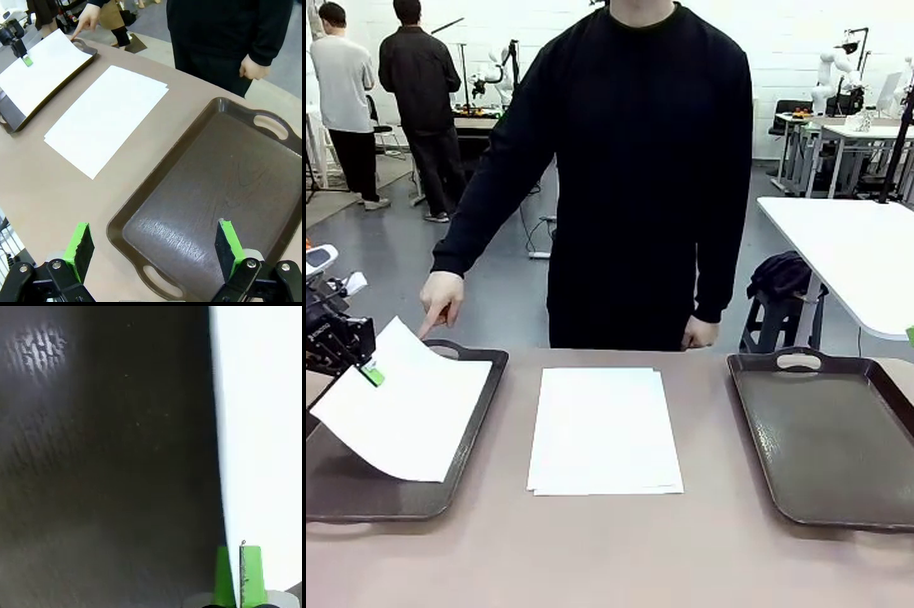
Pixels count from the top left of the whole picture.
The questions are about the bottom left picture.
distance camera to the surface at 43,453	18 centimeters.
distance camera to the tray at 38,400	17 centimeters.
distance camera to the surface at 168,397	20 centimeters.
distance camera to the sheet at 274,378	22 centimeters.
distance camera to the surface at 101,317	17 centimeters.
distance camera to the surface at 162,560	23 centimeters.
